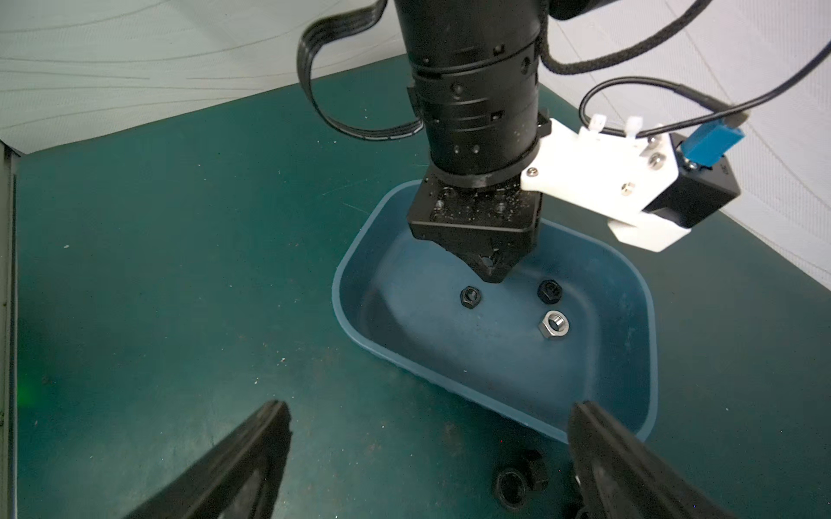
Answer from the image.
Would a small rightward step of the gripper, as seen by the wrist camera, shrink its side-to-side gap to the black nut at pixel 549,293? Yes.
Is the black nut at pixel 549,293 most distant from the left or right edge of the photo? Left.
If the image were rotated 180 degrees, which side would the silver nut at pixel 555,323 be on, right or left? Left.
